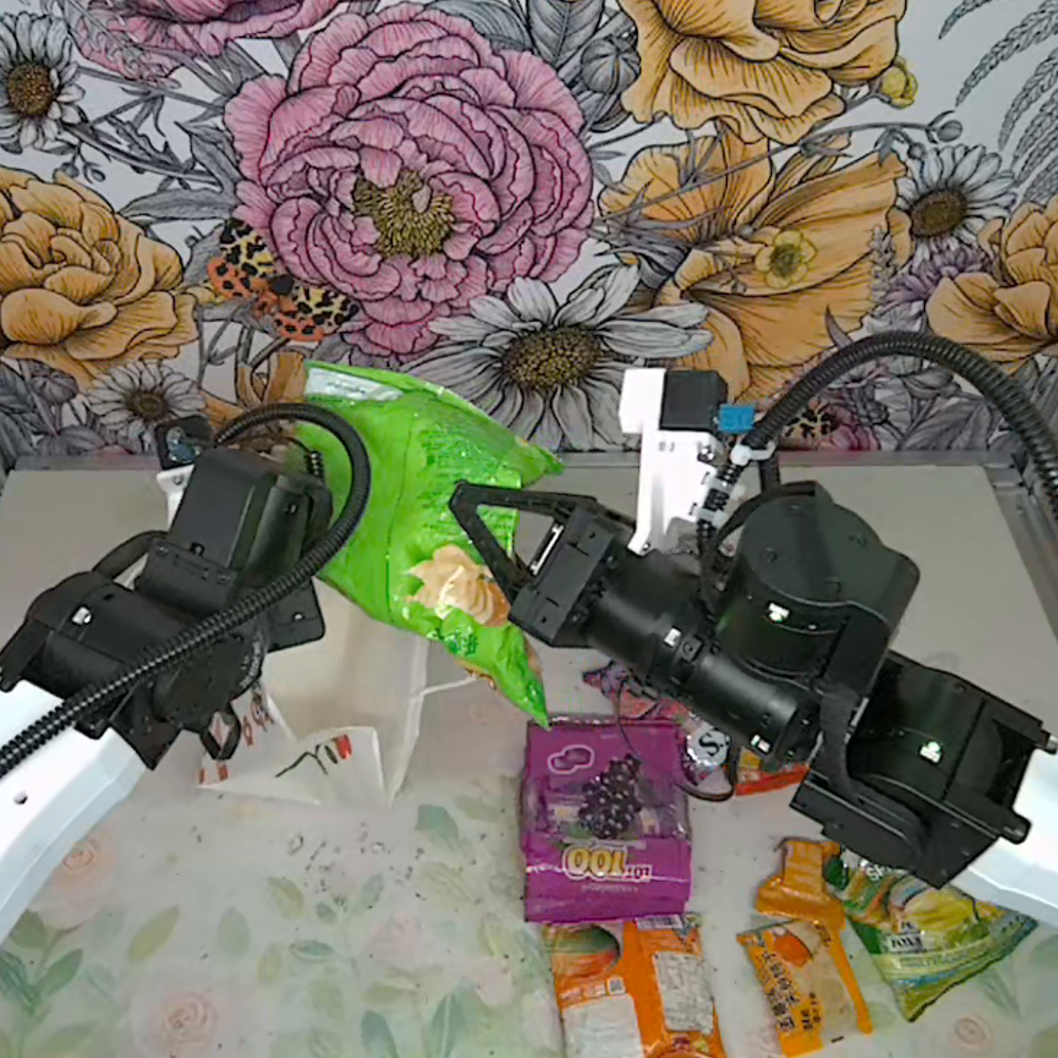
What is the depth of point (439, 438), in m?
0.59
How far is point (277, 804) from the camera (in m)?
0.95
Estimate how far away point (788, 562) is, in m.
0.43
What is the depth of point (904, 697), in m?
0.48
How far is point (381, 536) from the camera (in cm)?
58.9
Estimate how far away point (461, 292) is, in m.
1.10
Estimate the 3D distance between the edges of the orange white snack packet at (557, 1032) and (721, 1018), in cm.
12.6
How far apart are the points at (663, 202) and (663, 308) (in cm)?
12.2
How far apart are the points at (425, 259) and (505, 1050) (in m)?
0.71
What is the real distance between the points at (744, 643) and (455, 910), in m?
0.54
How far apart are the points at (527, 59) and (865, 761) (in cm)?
70.3
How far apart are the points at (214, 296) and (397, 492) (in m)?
0.59
